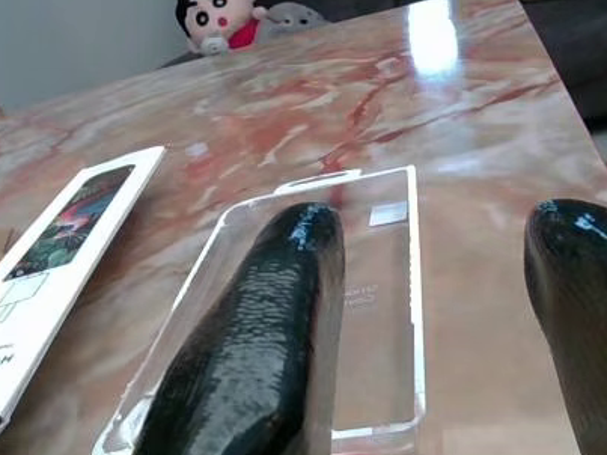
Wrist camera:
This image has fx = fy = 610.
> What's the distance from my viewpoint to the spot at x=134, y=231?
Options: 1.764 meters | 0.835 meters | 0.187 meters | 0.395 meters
0.395 meters
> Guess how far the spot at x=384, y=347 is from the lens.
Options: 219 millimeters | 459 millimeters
219 millimeters
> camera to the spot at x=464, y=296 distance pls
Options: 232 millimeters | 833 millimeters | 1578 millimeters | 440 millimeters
232 millimeters
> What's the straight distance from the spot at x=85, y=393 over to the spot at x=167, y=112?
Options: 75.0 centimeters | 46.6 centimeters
46.6 centimeters
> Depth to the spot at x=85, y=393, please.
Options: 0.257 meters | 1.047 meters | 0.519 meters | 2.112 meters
0.257 meters
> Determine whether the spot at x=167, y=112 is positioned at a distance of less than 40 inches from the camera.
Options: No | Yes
Yes
